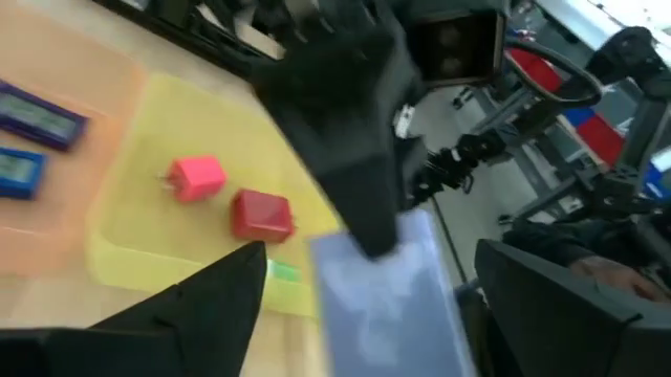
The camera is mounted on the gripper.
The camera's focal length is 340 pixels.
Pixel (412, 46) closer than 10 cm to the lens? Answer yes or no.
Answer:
no
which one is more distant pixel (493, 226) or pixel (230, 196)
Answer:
pixel (493, 226)
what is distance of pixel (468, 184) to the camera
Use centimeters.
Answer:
77.8 cm
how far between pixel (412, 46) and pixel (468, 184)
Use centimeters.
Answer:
66.8 cm
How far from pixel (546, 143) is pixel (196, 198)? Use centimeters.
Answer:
423.9 cm
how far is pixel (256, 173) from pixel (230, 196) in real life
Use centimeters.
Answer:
5.3 cm
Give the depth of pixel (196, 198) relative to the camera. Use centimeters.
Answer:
31.8 cm
